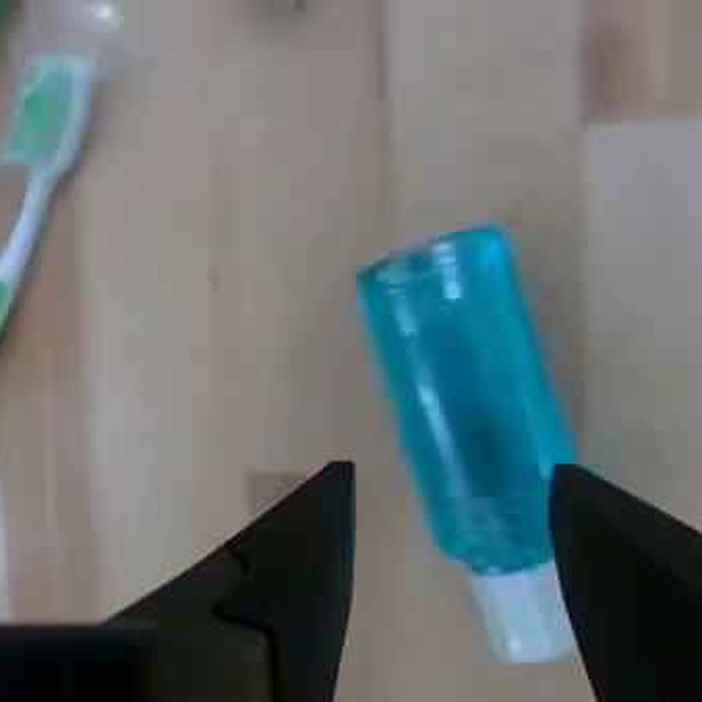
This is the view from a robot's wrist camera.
To put the white cap located at (x=520, y=599) dead centre, is aiming the camera a bit more to the right the correct fix?
(a) yes
(b) no
(a) yes
Which way should the camera pan to push the white cap located at (x=520, y=599) further from the centre of the view, right or left?
(a) left
(b) right
(a) left
